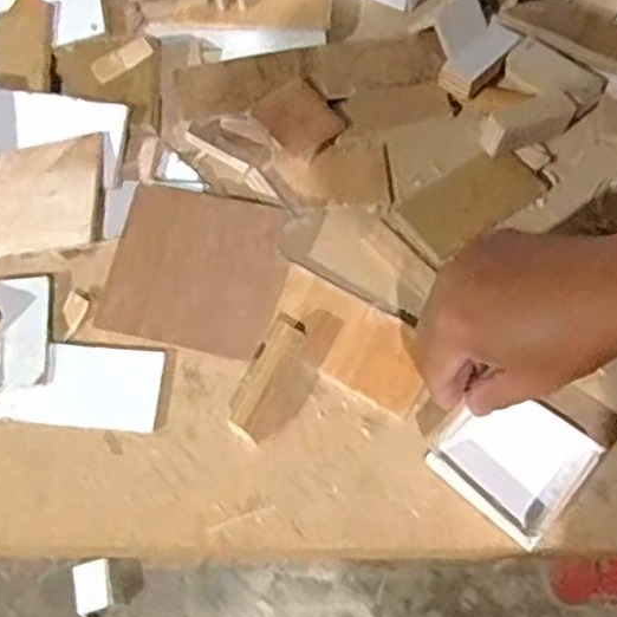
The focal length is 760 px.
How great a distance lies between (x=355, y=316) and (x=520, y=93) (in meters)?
0.209

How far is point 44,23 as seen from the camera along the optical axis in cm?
53.5

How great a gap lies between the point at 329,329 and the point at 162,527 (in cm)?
15.3

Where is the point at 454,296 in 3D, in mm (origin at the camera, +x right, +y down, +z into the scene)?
(70, -6, 363)

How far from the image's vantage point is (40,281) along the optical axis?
482 mm

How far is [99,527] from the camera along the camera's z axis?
437 mm

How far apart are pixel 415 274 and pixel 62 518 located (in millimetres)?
260

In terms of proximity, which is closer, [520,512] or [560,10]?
[520,512]

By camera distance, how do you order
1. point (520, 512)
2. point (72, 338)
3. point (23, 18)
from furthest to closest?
point (23, 18) → point (72, 338) → point (520, 512)

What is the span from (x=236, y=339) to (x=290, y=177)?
0.408 feet

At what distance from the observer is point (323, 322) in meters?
0.472

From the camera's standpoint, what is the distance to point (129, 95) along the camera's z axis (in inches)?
20.01

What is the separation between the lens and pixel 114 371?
46.6 centimetres

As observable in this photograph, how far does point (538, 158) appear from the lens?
1.685 feet

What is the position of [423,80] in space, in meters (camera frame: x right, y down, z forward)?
(0.085, -0.168, 0.555)

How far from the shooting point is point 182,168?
0.519 metres

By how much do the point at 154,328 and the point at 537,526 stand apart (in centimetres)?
25.1

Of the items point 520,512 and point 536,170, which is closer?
point 520,512

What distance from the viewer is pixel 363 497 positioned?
1.436ft

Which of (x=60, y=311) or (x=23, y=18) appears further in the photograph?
(x=23, y=18)

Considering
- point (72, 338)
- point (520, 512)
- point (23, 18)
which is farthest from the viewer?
point (23, 18)

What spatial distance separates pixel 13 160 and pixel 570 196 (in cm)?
37.5

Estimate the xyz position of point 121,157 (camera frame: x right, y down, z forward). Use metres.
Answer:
(-0.126, -0.101, 0.503)
